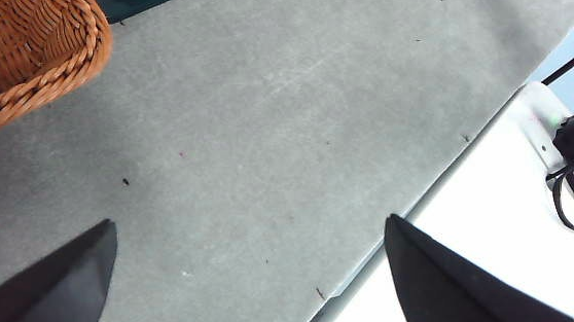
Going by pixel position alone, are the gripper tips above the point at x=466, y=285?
Yep
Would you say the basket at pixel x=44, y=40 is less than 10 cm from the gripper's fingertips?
Nope
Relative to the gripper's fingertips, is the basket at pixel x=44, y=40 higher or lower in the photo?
Higher
